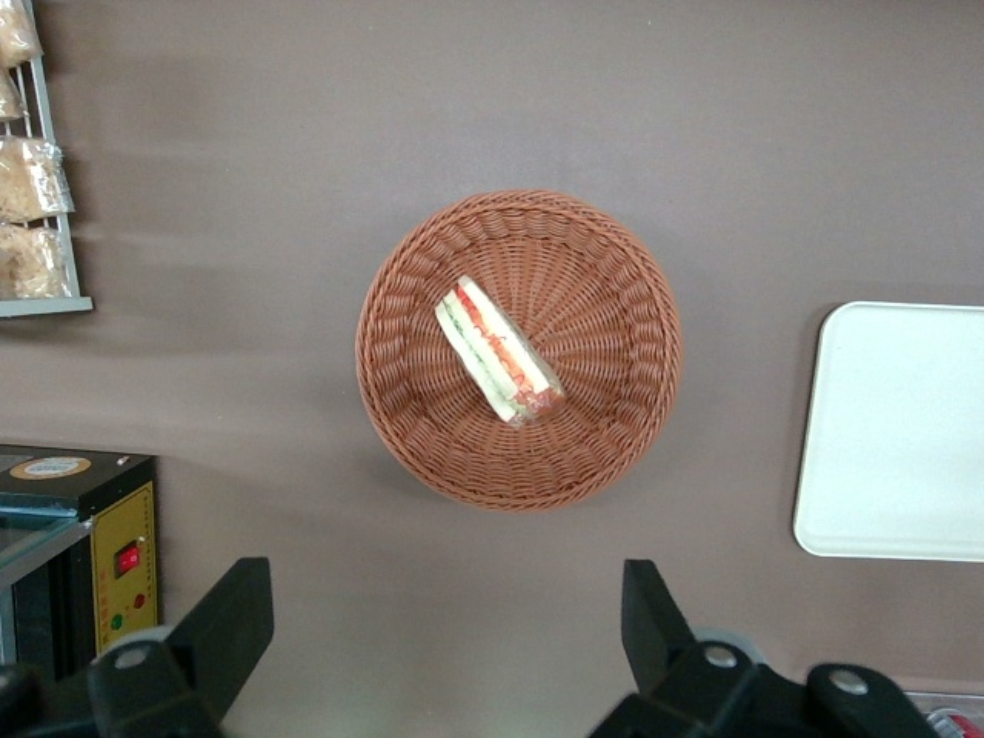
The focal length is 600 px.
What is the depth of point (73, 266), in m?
0.56
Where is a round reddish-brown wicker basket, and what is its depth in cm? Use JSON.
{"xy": [415, 415], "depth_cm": 58.5}
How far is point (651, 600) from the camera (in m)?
0.12
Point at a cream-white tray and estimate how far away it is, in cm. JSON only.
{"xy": [900, 432], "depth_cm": 60.1}
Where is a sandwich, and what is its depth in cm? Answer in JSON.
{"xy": [495, 354], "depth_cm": 49.1}
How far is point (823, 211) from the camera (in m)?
0.57
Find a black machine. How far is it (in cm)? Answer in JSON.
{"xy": [77, 554], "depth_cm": 50.0}
